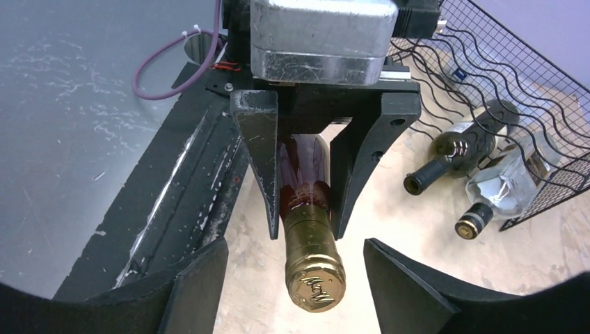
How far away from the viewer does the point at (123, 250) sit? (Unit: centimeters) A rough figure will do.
33
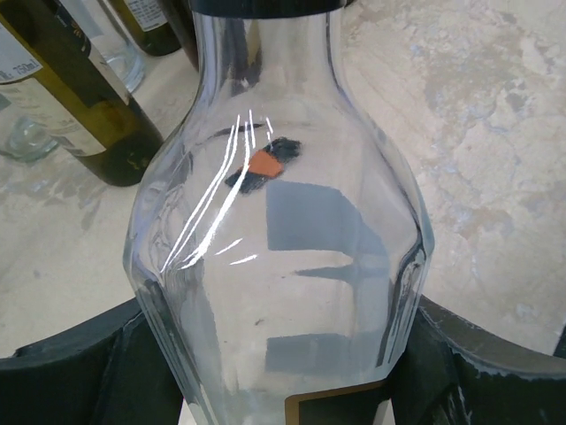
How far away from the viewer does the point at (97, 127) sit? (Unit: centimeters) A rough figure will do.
32
